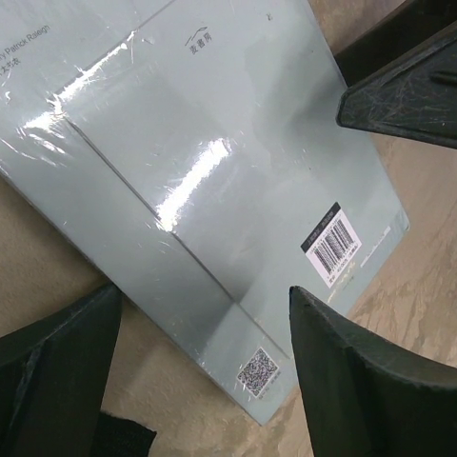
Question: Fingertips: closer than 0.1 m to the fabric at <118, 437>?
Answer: yes

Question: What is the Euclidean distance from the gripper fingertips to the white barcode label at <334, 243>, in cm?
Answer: ~8.2 cm

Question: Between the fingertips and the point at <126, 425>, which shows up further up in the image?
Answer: the fingertips

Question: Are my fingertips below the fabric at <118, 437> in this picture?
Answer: no

